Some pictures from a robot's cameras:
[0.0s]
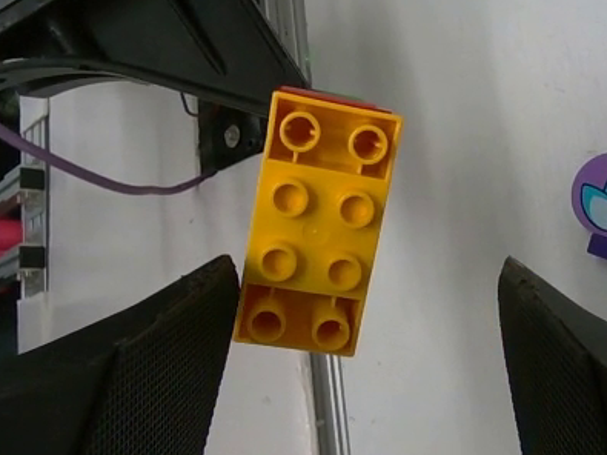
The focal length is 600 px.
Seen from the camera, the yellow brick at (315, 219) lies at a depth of 145 mm.
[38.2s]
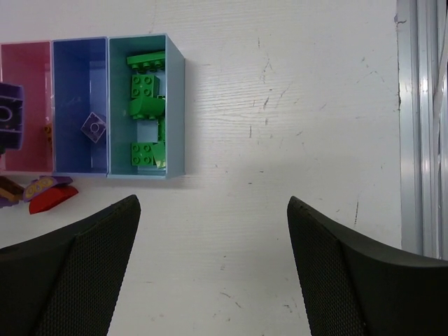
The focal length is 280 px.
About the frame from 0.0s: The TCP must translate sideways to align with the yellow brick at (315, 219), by 12 mm left.
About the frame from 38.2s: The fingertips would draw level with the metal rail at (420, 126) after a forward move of 188 mm.
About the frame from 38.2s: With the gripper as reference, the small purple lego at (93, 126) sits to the left.
